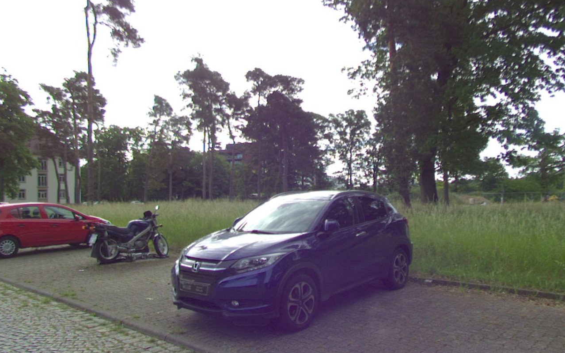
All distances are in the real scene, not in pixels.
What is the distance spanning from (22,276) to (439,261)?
8453mm

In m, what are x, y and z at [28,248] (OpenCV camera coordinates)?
(-7.13, 1.95, 12.28)

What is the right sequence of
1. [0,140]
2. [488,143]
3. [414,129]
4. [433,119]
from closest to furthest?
[414,129]
[433,119]
[488,143]
[0,140]

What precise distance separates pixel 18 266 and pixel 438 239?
392 inches

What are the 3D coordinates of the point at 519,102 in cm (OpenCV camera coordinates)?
(1349, -410, 2526)

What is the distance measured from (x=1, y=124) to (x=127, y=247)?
57263mm

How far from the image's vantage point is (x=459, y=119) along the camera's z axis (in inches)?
1195

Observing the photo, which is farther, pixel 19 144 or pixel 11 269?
pixel 19 144

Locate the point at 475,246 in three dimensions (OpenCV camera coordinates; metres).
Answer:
(3.58, 1.26, 8.14)

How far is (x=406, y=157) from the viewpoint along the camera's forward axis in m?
24.1

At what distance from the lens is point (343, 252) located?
569cm

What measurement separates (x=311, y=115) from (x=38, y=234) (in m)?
48.8

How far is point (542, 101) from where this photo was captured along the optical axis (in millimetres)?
25925

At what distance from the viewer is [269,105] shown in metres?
63.1

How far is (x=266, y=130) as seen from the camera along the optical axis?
62.7m

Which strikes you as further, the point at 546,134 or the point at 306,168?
the point at 306,168

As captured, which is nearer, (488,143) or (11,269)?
(11,269)

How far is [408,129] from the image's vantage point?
77.0 ft

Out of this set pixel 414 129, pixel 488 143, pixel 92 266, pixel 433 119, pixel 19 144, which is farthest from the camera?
pixel 19 144

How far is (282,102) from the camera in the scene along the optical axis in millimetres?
65200

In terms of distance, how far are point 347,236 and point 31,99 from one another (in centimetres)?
6718

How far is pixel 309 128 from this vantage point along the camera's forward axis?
59614mm

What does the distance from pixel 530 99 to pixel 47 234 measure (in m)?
25.3
